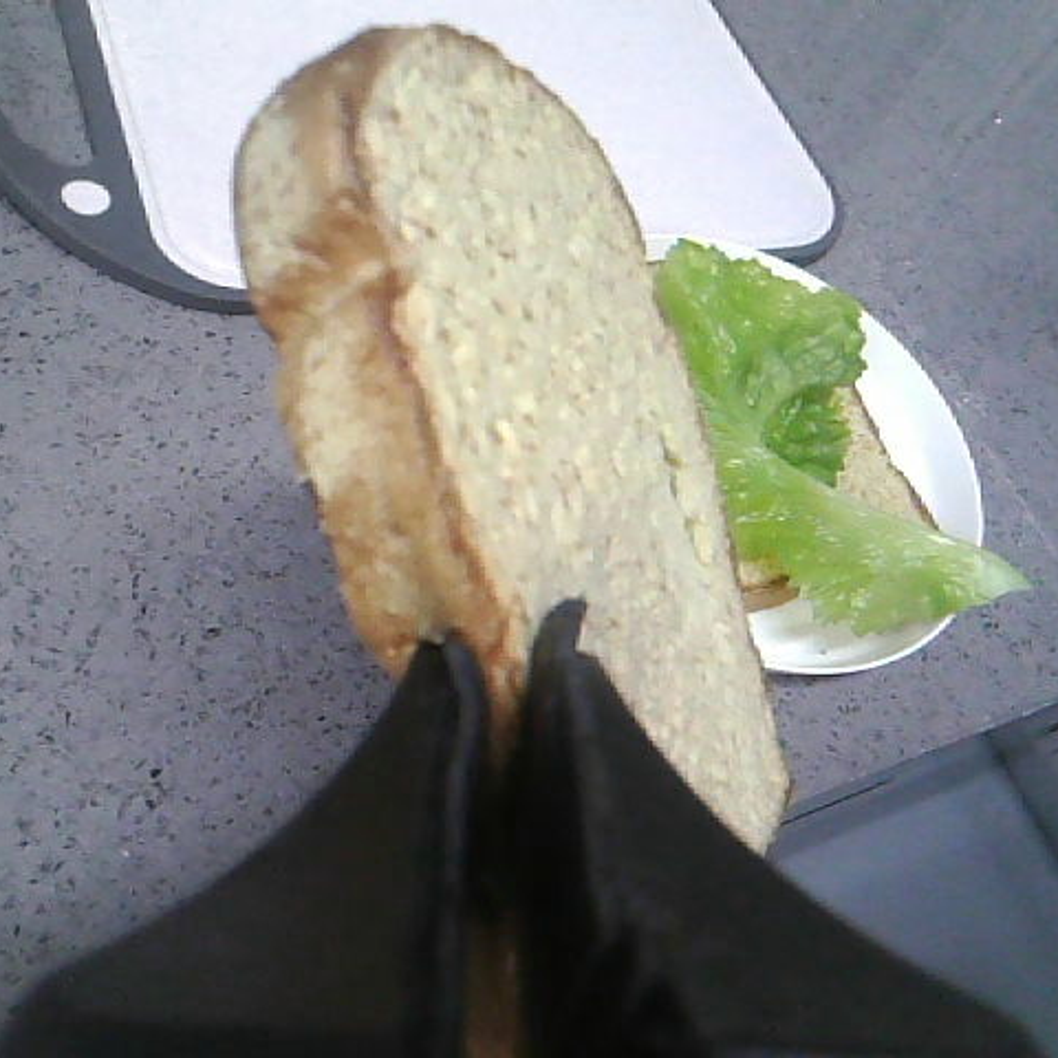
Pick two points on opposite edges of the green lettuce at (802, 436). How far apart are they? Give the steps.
True size ~ 15.2 cm
Endpoints: (683, 240), (915, 621)
Size in the image = sqrt((915 - 683)**2 + (621 - 240)**2) = 446 px
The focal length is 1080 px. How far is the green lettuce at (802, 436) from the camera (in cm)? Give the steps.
Depth = focal length * true size / size in the image = 1080 * 15.2 / 446 = 36.8 cm
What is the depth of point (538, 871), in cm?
9.9
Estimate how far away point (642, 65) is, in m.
0.502
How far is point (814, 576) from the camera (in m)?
0.334
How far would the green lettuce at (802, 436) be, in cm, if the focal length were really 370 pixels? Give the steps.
Depth = focal length * true size / size in the image = 370 * 15.2 / 446 = 12.6 cm
